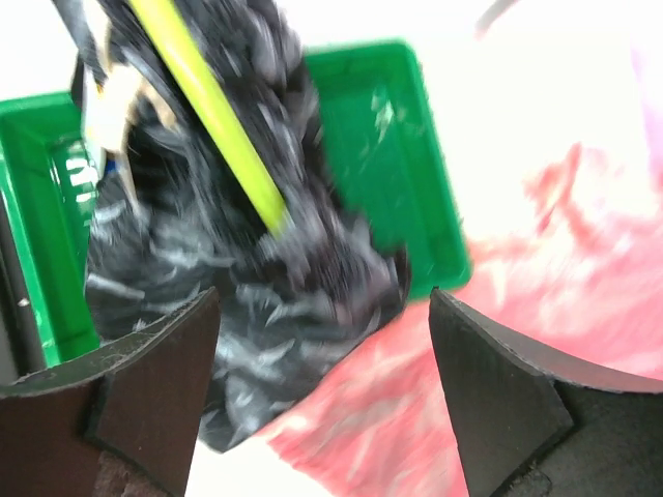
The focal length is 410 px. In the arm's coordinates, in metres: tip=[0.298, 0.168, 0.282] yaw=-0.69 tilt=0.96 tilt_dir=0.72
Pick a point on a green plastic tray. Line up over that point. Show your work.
Green plastic tray: pixel (380, 139)
Where the gripper would land: (268, 289)
Error right in the image: about 0.118 m
Error up in the image: about 0.161 m
Image right, in the arm's axes = (cos(yaw), sin(yaw)) = (cos(-0.69), sin(-0.69)) = (0.771, -0.637)
Image up, in the arm's axes = (-sin(yaw), cos(yaw)) = (0.637, 0.771)
Move = error right * image right + error up * image up = 0.118 * (0.771, -0.637) + 0.161 * (0.637, 0.771) = (0.194, 0.049) m
New position = tip + move = (0.298, 0.168) + (0.194, 0.049) = (0.492, 0.217) m
Distance to move = sqrt(0.194^2 + 0.049^2) = 0.200 m
Lined up before moving (within 0.02 m)? 0.200 >= 0.02, so no
